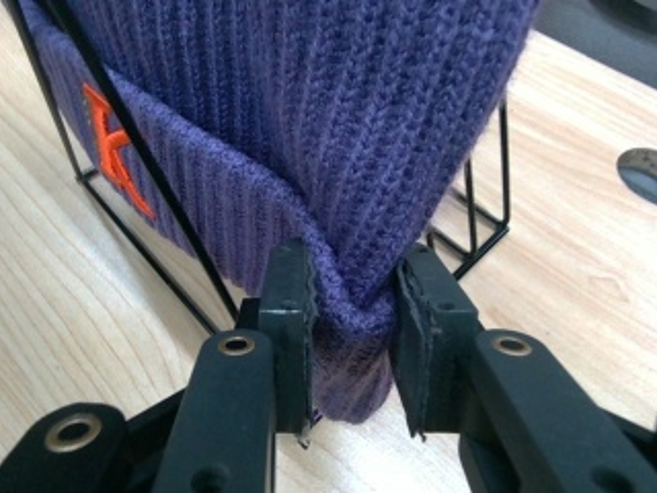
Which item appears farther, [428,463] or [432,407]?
[428,463]

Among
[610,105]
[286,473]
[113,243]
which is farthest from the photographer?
[610,105]

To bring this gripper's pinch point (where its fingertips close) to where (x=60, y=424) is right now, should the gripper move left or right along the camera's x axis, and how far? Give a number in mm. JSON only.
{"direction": "left", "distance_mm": 38}

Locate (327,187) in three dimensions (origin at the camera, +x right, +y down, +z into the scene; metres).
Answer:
(0.000, -0.010, 0.078)

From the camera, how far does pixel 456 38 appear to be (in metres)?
0.064

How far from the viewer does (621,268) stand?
0.809 feet

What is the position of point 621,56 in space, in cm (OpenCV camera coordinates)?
(87.7, -57.1, 136.4)

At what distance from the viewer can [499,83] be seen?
0.066 m

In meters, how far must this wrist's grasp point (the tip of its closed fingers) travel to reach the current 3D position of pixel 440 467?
0.121

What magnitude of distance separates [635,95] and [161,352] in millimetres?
361

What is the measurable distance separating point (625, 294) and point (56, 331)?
0.940 ft

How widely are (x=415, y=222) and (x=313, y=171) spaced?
2.0 centimetres

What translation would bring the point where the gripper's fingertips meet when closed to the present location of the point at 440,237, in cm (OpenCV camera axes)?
(5.7, -1.2, 13.6)

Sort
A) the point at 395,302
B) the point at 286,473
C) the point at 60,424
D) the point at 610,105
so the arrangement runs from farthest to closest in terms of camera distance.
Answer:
the point at 610,105, the point at 286,473, the point at 395,302, the point at 60,424

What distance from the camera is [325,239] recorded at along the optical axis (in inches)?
3.33

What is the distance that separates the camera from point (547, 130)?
0.990 ft

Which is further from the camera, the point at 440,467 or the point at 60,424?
the point at 440,467

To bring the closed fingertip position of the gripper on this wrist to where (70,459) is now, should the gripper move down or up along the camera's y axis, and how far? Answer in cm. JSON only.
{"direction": "down", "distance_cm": 1.8}

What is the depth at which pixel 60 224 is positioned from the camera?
23.8 centimetres

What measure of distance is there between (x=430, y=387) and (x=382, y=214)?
2.8cm

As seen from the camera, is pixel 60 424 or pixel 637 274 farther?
pixel 637 274

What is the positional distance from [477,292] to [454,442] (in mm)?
75

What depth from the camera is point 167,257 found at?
0.232 m

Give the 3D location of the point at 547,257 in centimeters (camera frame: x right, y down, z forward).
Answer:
(11.9, 0.6, 24.7)

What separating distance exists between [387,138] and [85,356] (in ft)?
0.628

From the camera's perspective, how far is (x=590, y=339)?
0.223 meters

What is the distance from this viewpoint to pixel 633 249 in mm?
254
